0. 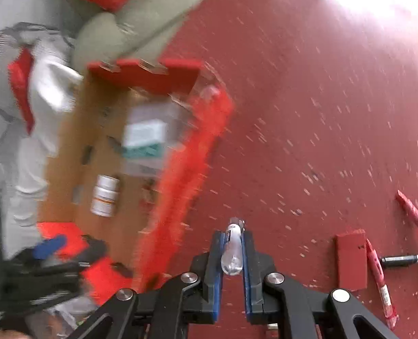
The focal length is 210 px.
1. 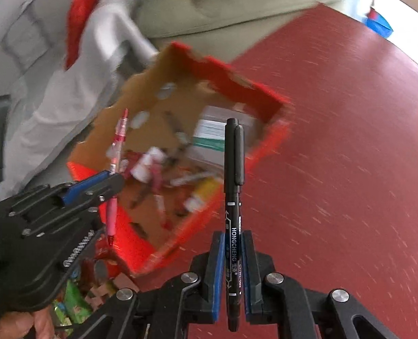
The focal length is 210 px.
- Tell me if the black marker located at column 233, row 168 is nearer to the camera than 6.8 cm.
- no
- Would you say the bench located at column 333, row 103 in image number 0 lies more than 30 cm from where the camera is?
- no
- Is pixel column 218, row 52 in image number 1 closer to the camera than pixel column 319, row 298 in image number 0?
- no
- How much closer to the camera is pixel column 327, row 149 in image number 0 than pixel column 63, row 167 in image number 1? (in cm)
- 94 cm
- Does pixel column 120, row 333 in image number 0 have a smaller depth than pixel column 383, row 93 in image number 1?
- yes
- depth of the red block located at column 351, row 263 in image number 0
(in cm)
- approximately 17 cm
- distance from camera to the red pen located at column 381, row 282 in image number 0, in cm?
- approximately 14 cm
